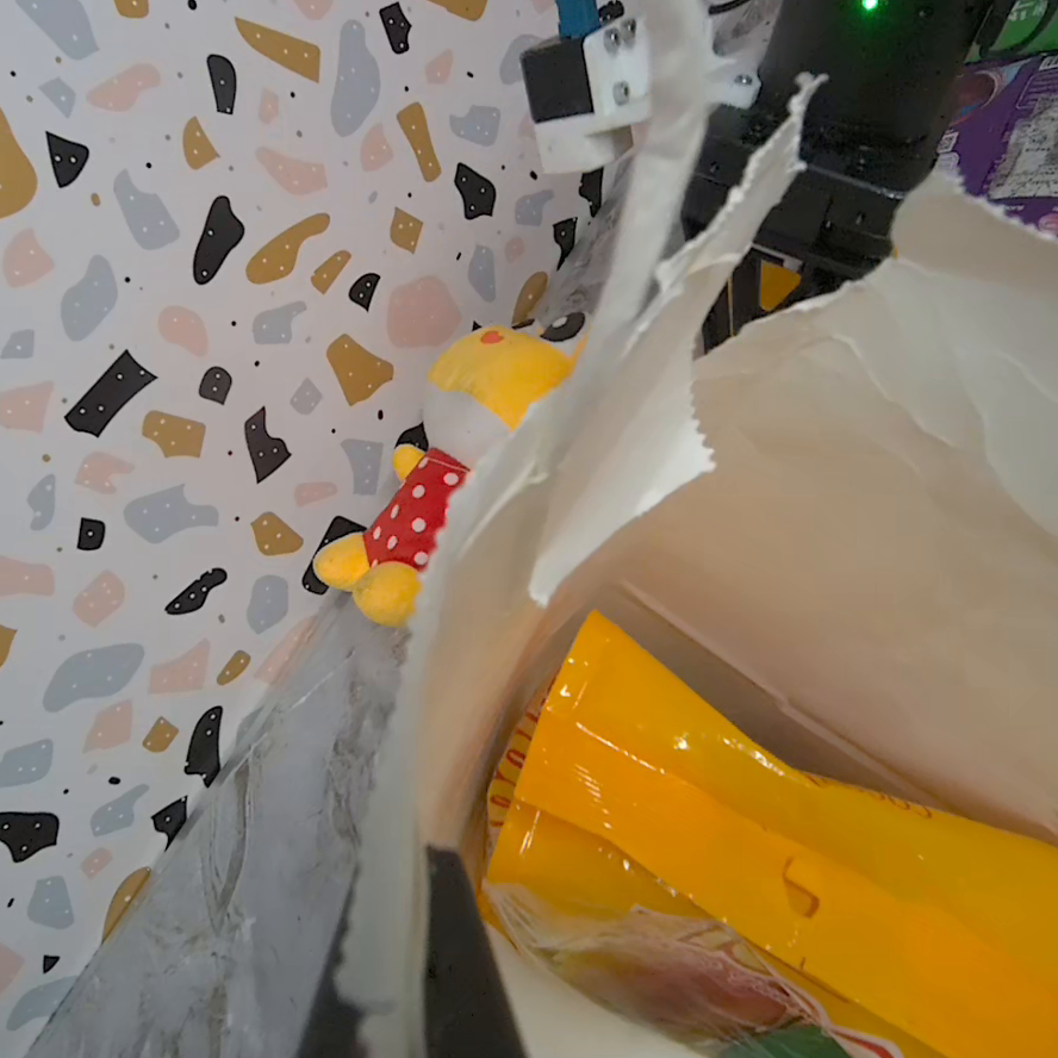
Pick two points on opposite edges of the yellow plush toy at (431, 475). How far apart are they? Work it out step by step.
Physical size ≈ 16.9 cm
Edges: (353, 594), (525, 333)
Size in pixels = √((525 - 353)² + (594 - 333)²) = 313 px
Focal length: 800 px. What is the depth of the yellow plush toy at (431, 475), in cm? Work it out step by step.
Distance from the camera = focal length × physical size / size in pixels = 800 × 16.9 / 313 = 43.2 cm
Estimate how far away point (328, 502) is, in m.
0.575
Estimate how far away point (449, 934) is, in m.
0.077
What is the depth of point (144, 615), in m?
0.516
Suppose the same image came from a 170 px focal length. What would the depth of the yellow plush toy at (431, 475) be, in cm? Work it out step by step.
Distance from the camera = focal length × physical size / size in pixels = 170 × 16.9 / 313 = 9.2 cm
